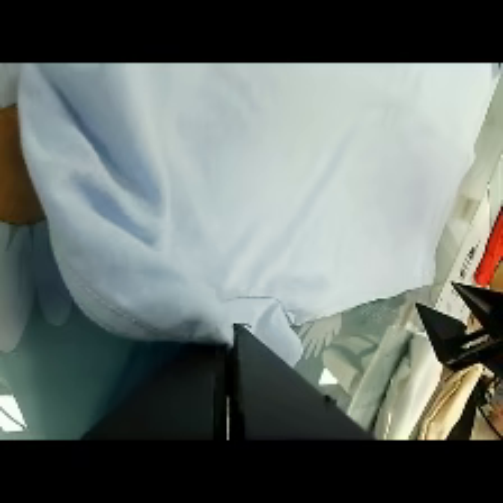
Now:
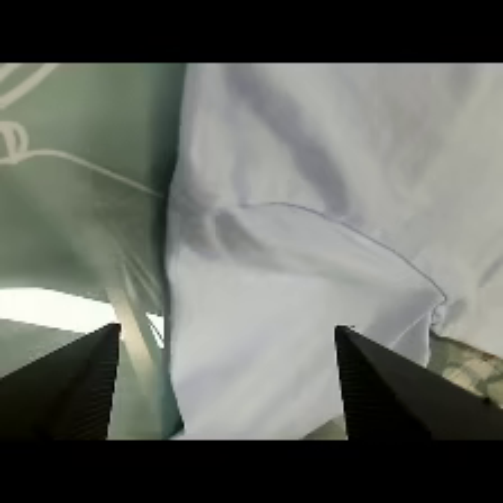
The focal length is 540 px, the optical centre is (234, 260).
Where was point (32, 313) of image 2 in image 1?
out of view
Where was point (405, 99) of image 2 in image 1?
out of view
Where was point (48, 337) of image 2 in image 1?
out of view
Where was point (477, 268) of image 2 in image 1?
[298, 189]
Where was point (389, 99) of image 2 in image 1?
out of view
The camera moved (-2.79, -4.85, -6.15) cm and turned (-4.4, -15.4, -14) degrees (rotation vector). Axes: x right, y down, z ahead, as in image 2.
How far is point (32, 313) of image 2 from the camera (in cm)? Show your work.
Match in image 1: out of view, so can't triangulate
Estimated depth: about 17.2 cm
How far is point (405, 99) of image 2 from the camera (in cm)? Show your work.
Match in image 1: out of view, so can't triangulate
Estimated depth: about 21.6 cm
